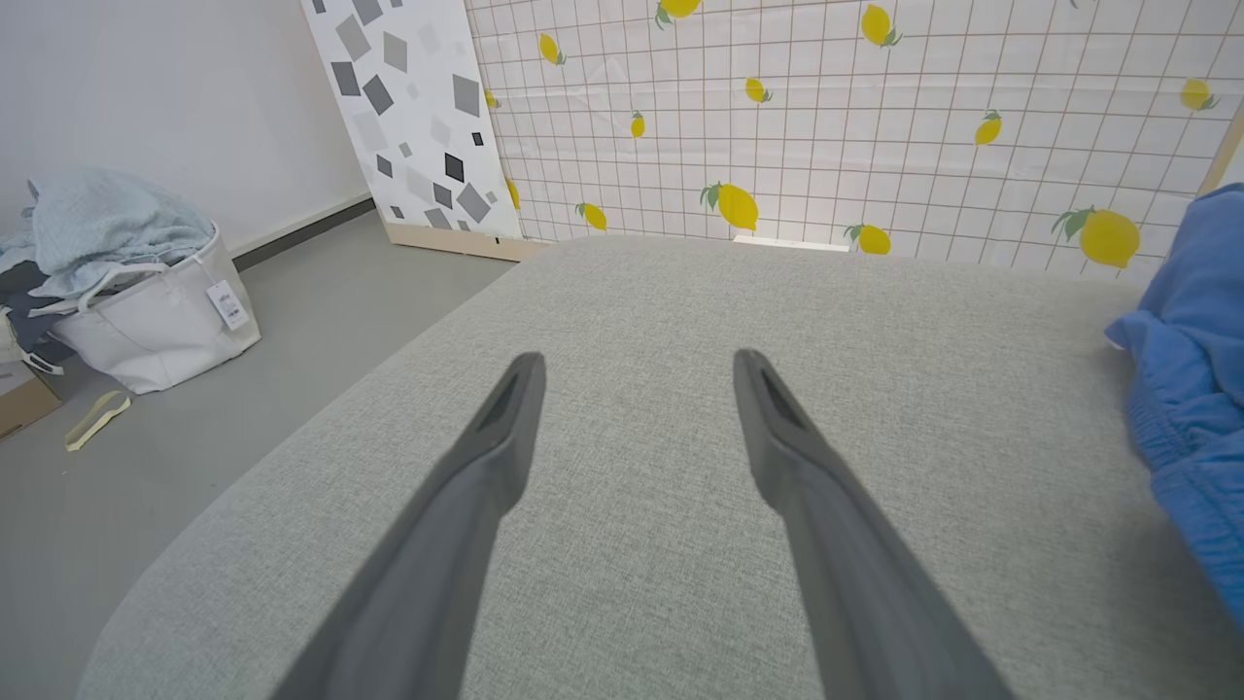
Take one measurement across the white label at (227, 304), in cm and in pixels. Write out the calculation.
Actual size ≈ 10.5 cm
Endpoints: (215, 285), (240, 325)
Apparent size = sqrt((240 - 215)^2 + (325 - 285)^2) = 47 px
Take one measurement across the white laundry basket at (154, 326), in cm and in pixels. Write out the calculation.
Actual size ≈ 27.3 cm
Endpoints: (128, 265), (179, 382)
Apparent size = sqrt((179 - 128)^2 + (382 - 265)^2) = 128 px
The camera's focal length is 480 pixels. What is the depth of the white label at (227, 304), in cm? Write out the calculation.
Depth = focal length * actual size / apparent size = 480 * 10.5 / 47 = 107.2 cm
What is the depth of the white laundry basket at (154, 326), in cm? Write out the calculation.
Depth = focal length * actual size / apparent size = 480 * 27.3 / 128 = 102.4 cm
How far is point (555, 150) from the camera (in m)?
1.088
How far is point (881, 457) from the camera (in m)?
0.230
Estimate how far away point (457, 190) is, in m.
1.297
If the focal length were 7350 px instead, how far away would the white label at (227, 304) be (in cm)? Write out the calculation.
Depth = focal length * actual size / apparent size = 7350 * 10.5 / 47 = 1642.0 cm
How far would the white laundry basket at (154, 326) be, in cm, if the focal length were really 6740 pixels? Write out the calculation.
Depth = focal length * actual size / apparent size = 6740 * 27.3 / 128 = 1437.5 cm
